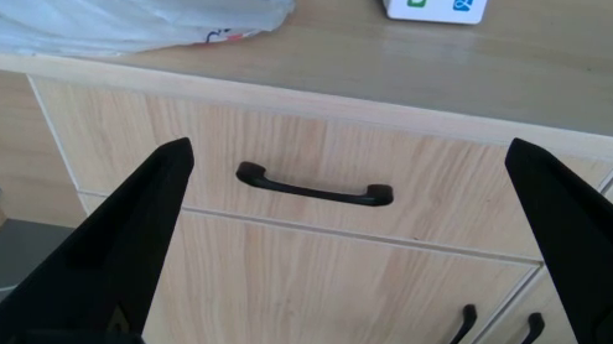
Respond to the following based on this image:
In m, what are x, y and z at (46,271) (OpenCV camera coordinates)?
(-0.048, 0.018, 0.078)

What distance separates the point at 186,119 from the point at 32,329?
8.96 inches

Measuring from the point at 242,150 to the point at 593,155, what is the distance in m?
0.239

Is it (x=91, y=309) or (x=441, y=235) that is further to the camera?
(x=441, y=235)

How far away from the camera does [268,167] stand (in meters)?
0.303

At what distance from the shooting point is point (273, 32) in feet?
1.095

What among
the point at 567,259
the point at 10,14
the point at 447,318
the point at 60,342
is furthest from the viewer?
the point at 447,318

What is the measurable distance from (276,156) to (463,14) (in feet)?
0.728

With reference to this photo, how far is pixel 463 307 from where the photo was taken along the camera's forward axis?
402mm

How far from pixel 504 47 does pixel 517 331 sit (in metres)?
0.288

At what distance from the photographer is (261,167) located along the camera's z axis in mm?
303

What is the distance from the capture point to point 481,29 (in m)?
0.381

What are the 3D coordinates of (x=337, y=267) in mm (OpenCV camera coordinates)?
(30, 89, 381)

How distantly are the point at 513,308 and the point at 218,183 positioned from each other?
0.304m

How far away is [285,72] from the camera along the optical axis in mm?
297

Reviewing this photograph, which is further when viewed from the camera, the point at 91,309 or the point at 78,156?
the point at 78,156

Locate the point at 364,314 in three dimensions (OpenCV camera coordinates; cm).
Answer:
(6.3, 15.2, 43.6)

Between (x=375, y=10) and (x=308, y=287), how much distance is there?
276mm

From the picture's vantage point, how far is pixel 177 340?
21.71 inches

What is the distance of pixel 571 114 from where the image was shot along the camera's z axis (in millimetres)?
291

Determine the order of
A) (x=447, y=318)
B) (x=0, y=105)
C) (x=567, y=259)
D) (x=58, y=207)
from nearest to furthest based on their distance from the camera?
(x=567, y=259), (x=447, y=318), (x=0, y=105), (x=58, y=207)

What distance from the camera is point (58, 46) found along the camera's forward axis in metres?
0.265
